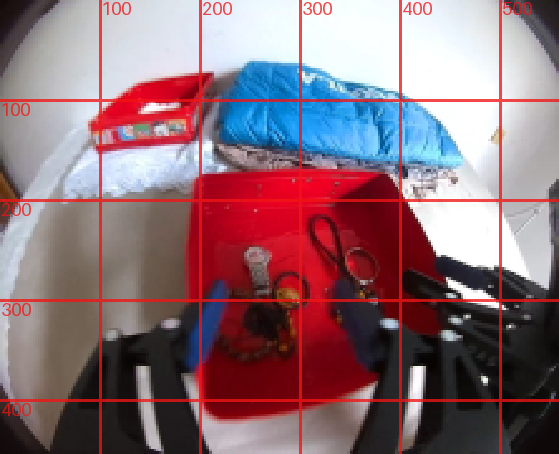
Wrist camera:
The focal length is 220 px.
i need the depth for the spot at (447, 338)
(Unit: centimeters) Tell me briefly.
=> Roughly 6 centimetres.
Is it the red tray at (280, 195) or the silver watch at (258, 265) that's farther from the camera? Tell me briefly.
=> Probably the red tray.
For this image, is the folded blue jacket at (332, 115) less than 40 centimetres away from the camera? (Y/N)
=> Y
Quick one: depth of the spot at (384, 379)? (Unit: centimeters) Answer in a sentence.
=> It's about 5 centimetres away.
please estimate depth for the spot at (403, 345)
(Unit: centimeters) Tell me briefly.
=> 6 centimetres.
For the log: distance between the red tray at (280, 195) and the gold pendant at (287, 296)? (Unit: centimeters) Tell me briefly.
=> About 13 centimetres, straight-line.
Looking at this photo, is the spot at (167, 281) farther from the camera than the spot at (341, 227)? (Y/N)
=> N
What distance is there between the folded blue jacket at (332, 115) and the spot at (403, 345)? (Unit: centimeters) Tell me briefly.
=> Around 31 centimetres, point to point.
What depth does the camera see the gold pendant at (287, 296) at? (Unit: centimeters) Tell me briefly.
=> 21 centimetres from the camera.
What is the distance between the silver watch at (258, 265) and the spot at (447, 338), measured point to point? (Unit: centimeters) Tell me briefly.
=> 19 centimetres or so.
